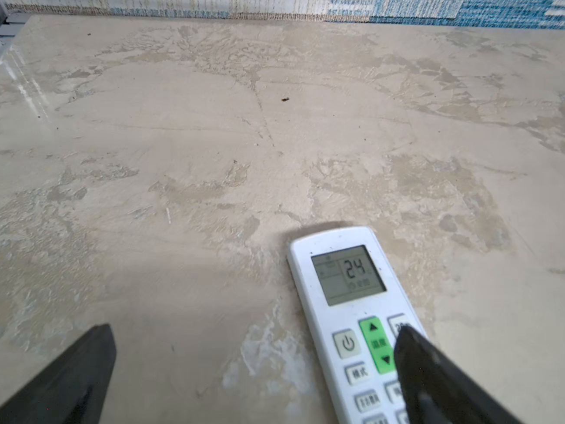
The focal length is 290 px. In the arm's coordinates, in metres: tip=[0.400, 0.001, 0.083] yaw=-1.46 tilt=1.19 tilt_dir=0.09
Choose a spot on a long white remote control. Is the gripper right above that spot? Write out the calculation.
Long white remote control: at (356, 302)
Where the gripper would land: (241, 380)
Error right in the image ≈ 0.060 m
Error up in the image ≈ 0.030 m
Image right, in the arm's axes = (cos(yaw), sin(yaw)) = (cos(-1.46), sin(-1.46)) = (0.111, -0.994)
Image up, in the arm's axes = (-sin(yaw), cos(yaw)) = (0.994, 0.111)
Move = error right * image right + error up * image up = 0.060 * (0.111, -0.994) + 0.030 * (0.994, 0.111) = (0.036, -0.056) m
New position = tip + move = (0.400, 0.001) + (0.036, -0.056) = (0.436, -0.055) m
Distance to move = sqrt(0.036^2 + (-0.056)^2) = 0.067 m
Lined up (within 0.02 m)? 0.067 >= 0.02, so no
